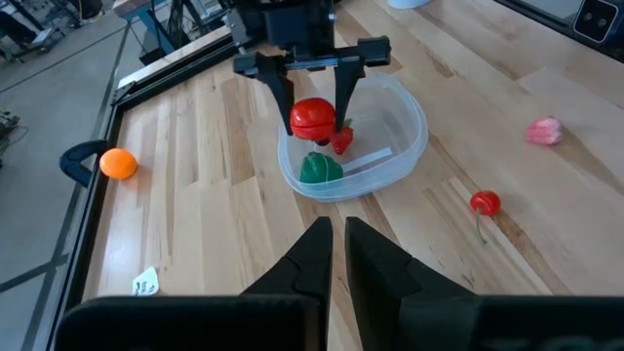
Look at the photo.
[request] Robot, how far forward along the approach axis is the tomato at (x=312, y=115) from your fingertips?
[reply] About 23.5 cm
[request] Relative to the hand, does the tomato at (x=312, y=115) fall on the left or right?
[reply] Left
